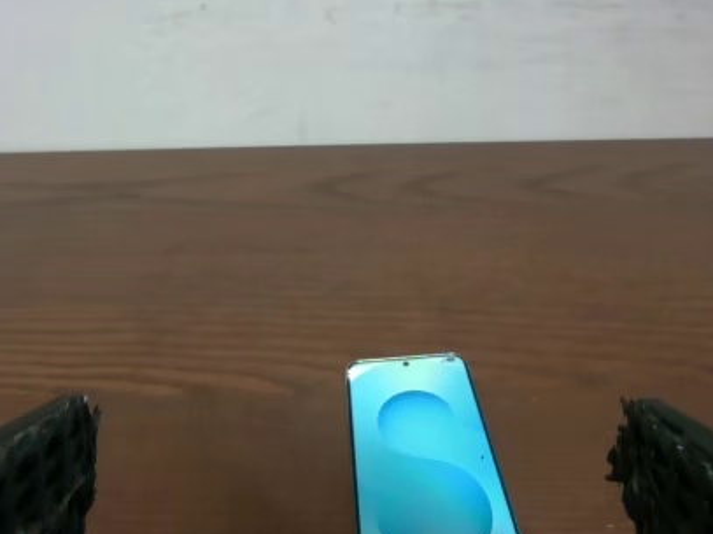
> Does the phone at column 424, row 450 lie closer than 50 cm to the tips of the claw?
Yes.
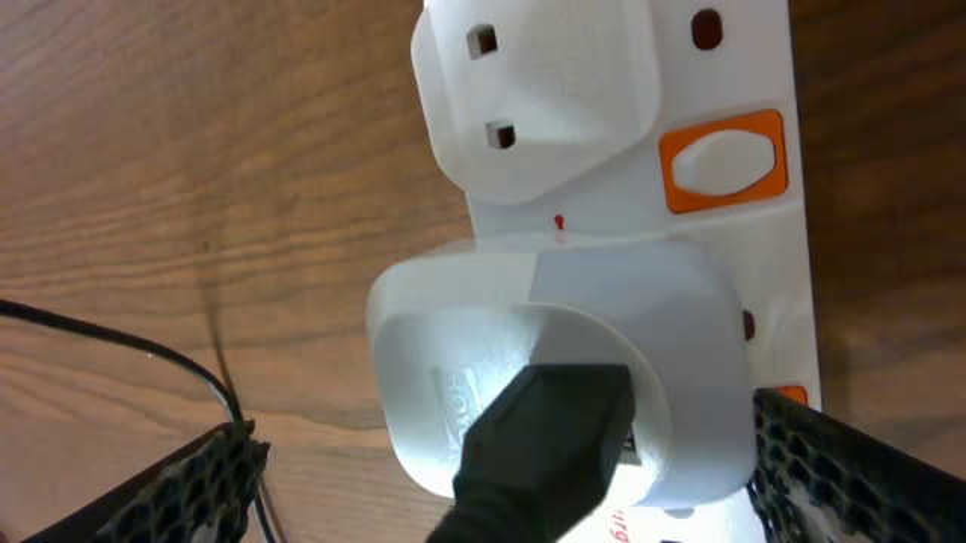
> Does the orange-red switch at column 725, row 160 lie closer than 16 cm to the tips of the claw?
Yes.
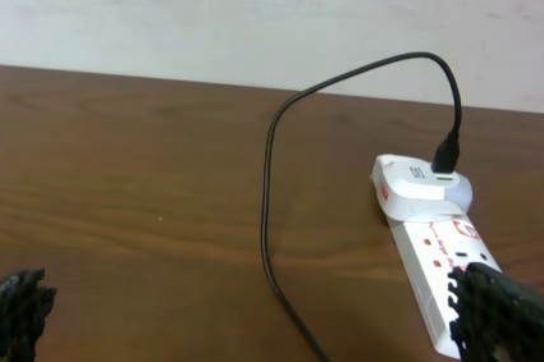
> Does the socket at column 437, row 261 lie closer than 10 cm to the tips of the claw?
No.
